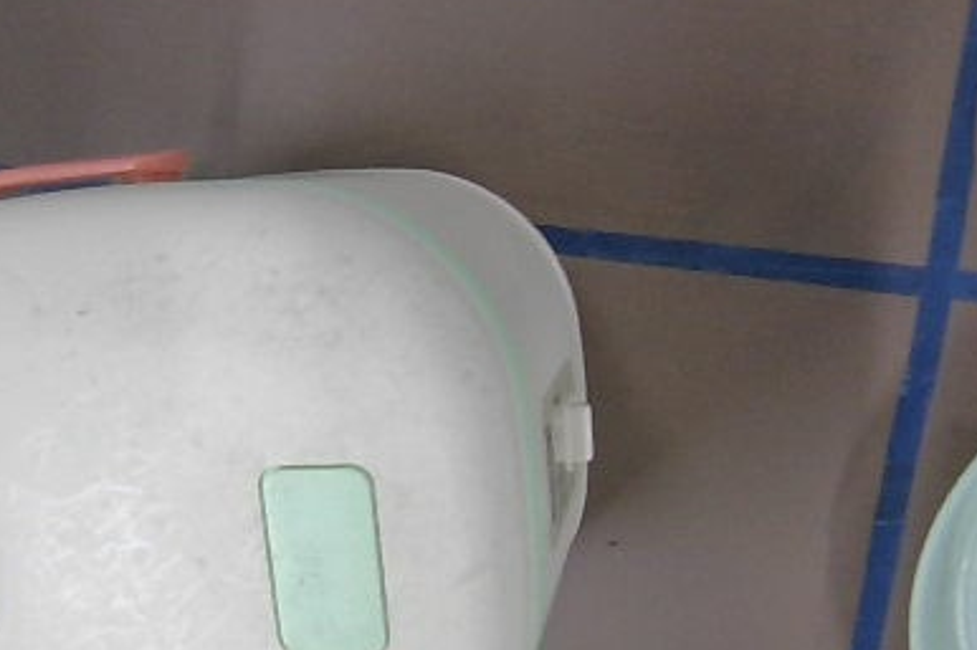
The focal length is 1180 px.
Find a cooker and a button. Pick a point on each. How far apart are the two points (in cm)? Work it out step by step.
Cooker: pixel (120, 436), depth: about 26.5 cm
Button: pixel (325, 560), depth: about 26.1 cm
Gap across the image: about 5.4 cm
Depth gap = 26.5 - 26.1 = 0.4 cm
Total distance = sqrt(gap across the image^2 + depth gap^2) = sqrt(5.4^2 + 0.4^2) = 5.4 cm
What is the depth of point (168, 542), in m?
0.27
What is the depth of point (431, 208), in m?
0.31
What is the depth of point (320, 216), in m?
0.26
